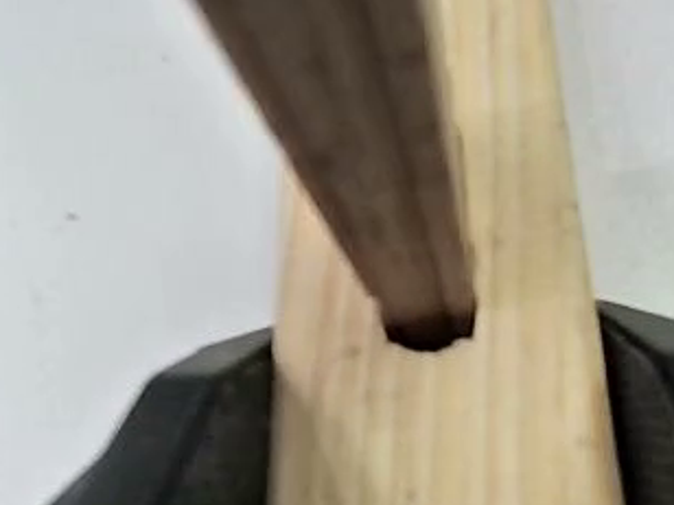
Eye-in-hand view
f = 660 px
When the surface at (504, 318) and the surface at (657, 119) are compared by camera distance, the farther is the surface at (657, 119).
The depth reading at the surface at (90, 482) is 6.3 centimetres.
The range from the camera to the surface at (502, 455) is 7.0 centimetres.
